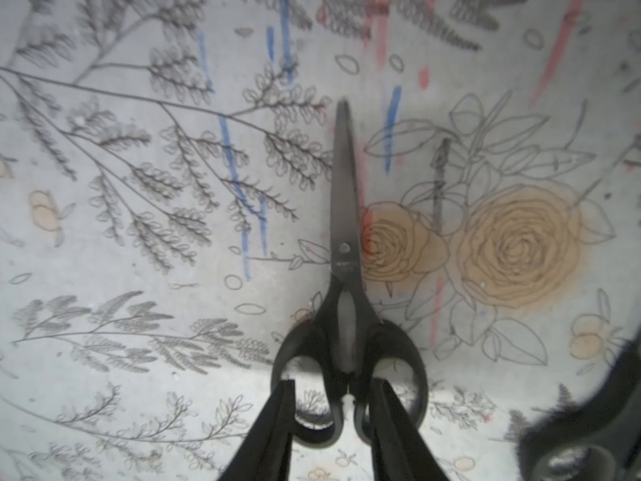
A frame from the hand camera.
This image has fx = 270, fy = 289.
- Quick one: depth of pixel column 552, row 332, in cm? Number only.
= 9.0
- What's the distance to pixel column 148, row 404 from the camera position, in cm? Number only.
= 12.2
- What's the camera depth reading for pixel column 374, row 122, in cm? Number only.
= 7.7
